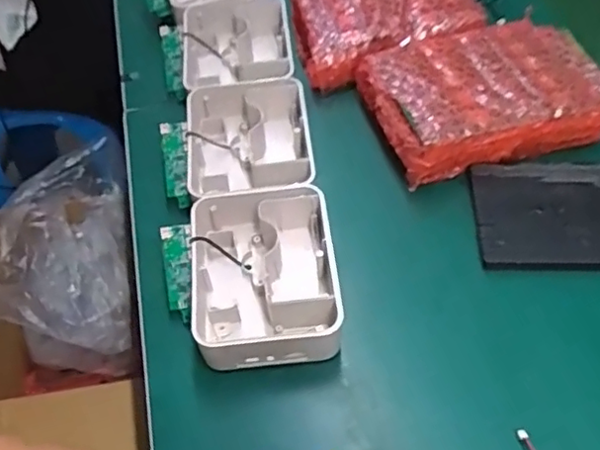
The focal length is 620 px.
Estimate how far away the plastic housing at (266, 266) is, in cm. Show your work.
Edges: (270, 189), (268, 367)
Real span: about 12.8 cm
Span in pixels = sqrt((270 - 268)^2 + (367 - 189)^2) = 178 px
Depth = focal length * real span / span in pixels = 620 * 12.8 / 178 = 44.6 cm
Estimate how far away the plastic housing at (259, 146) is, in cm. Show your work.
Edges: (187, 139), (310, 139)
Real span: about 10.5 cm
Span in pixels = 310 - 187 = 123 px
Depth = focal length * real span / span in pixels = 620 * 10.5 / 123 = 52.9 cm
